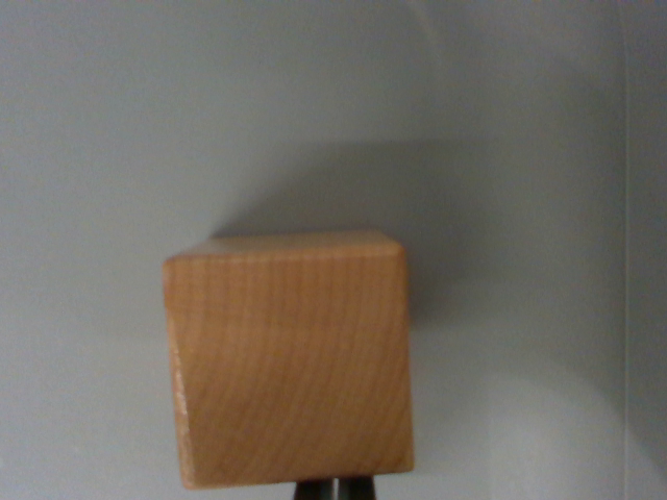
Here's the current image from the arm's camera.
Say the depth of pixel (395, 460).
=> 118 mm
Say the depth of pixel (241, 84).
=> 153 mm
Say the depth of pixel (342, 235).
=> 141 mm
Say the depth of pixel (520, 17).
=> 153 mm
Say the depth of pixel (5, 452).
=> 161 mm
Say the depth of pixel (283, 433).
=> 117 mm
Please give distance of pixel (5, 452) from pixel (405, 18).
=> 146 mm
